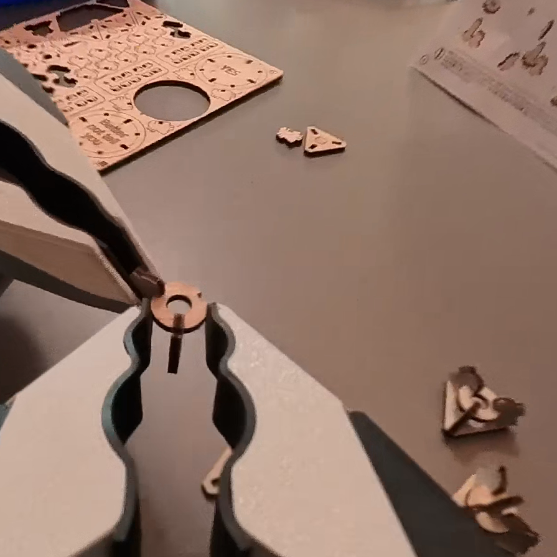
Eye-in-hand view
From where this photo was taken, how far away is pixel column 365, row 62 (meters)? 0.450
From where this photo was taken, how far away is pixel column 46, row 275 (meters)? 0.135
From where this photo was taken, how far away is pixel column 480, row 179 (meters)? 0.362
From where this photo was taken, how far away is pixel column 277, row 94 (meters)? 0.395
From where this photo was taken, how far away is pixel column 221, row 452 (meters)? 0.192
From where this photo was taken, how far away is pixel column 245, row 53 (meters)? 0.432
